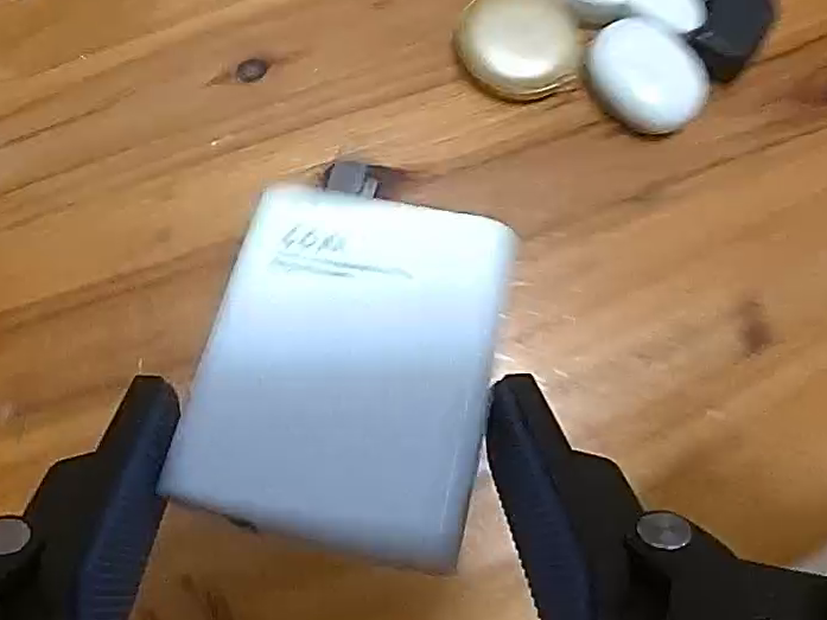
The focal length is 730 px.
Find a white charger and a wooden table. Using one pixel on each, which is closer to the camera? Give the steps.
White charger: pixel (344, 381), depth ≈ 10.6 cm
Wooden table: pixel (113, 126), depth ≈ 31.0 cm
Compare the depths: 10.6 < 31.0
Closer to the camera: white charger
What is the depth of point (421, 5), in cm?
32.3
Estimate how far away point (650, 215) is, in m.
0.285
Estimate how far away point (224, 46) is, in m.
0.320
